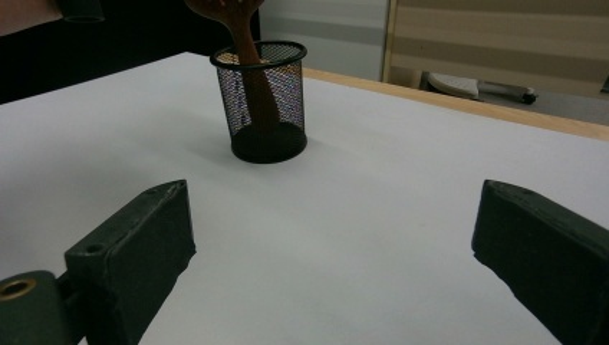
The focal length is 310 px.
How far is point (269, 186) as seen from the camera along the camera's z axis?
0.29 meters

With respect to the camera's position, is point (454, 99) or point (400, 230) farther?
point (454, 99)

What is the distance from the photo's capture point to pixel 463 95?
70.26 inches

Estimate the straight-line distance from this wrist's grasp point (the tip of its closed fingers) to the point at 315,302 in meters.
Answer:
0.11

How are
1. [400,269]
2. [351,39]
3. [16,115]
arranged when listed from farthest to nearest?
1. [351,39]
2. [16,115]
3. [400,269]

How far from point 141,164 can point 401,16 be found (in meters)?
1.36

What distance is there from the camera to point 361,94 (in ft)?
1.50

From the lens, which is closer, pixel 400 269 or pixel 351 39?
pixel 400 269

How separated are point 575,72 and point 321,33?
3.502ft

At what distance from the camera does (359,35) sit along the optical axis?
147.5cm

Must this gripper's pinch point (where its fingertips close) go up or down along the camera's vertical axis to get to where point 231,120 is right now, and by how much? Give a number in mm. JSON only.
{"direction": "up", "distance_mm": 58}

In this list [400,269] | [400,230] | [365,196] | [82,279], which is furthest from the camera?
[365,196]

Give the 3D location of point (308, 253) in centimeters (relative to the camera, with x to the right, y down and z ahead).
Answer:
(0.3, 5.8, 22.2)

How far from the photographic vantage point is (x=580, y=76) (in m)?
1.10

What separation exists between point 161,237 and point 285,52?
0.28 m

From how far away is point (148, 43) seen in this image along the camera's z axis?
105.9 centimetres

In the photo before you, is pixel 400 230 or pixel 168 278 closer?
pixel 168 278

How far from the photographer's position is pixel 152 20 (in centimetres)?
105.2

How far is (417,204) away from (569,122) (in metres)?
0.28

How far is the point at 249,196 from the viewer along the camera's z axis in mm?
276

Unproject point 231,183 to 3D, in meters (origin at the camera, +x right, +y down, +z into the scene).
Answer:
(-0.067, 0.011, 0.292)

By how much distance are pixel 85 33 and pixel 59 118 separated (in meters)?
0.66

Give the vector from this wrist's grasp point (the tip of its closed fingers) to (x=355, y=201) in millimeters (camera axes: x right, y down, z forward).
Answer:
(35, 19, 153)

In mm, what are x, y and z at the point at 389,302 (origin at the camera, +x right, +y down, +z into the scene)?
(52, 80, 189)

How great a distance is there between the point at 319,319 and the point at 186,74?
20.08 inches

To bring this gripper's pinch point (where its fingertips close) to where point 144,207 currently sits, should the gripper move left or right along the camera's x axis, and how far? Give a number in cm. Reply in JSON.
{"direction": "left", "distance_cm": 4.7}

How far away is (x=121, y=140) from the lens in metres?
0.37
